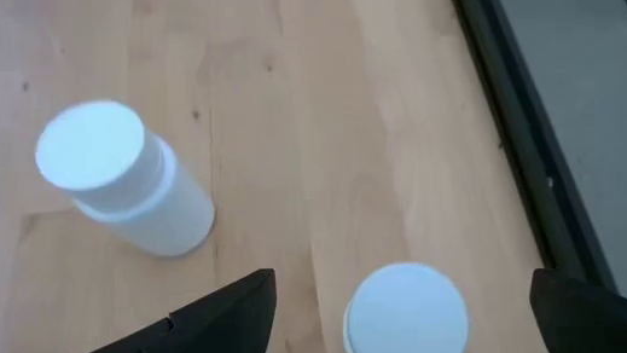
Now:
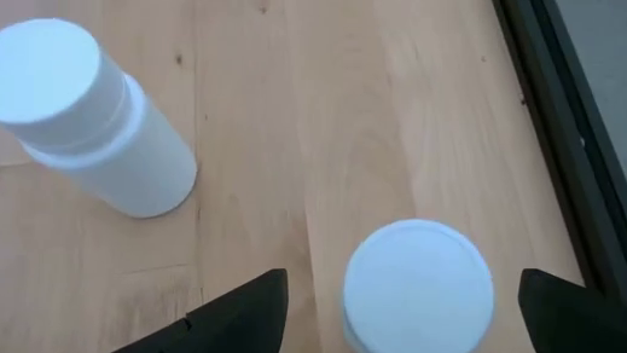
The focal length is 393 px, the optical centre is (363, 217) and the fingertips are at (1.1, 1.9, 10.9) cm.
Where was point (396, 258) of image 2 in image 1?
[390, 295]
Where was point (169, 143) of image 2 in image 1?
[192, 195]
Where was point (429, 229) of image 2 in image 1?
[419, 270]
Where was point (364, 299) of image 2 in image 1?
[364, 328]
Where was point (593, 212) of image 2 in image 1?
[561, 244]
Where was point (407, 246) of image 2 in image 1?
[399, 284]
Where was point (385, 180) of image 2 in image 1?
[381, 218]
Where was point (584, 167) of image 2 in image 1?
[551, 203]
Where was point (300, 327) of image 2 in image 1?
[308, 349]
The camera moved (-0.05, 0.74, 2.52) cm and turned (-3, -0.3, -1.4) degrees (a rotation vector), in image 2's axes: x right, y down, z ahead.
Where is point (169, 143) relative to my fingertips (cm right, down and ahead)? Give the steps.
In image 1: (192, 195)
Lens distortion: small
Corrected for the turn = (192, 195) rotated by (3, 0.3, 1.4) degrees = (195, 170)
Shift in y = 170 - 143 = 27 px
Pixels from centre = 170 - 217 = -47 px
Depth = (focal length * move down - pixels from centre * move ahead) / shift = (393 * 0.74 - (-47) * 2.52) / 27 = (290.82 - (-118.44)) / 27 = 409.26 / 27 = 15.2 cm
Right of the camera = (x - centre x) * depth / focal length = (169 - 363) * 15.2 / 393 = -7.5 cm
Down from the camera = (y - centre y) * depth / focal length = (143 - 217) * 15.2 / 393 = -2.9 cm
From the fingertips = (right, down, depth) - fingertips = (-7.5, -2.9, 15.2) - (1.1, 1.9, 10.9) = (-8.6, -4.8, 4.3) cm
Is that point where the fingertips would close? no
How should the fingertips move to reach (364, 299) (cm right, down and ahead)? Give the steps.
In image 1: (364, 328)
Lens distortion: small
Corrected for the turn = (364, 328) rotated by (3, 0.3, 1.4) degrees = (364, 306)
Shift in y = 306 - 299 = 7 px, too small to triangulate
Estimated depth ≈ 10.4 cm
Right of the camera = (x - centre x) * depth / focal length = (364 - 363) * 10.4 / 393 = 0.0 cm
Down from the camera = (y - centre y) * depth / focal length = (299 - 217) * 10.4 / 393 = 2.2 cm
From the fingertips = (right, down, depth) - fingertips = (0.0, 2.2, 10.4) - (1.1, 1.9, 10.9) = (-1.1, 0.3, -0.5) cm
Is that point where the fingertips would close? yes
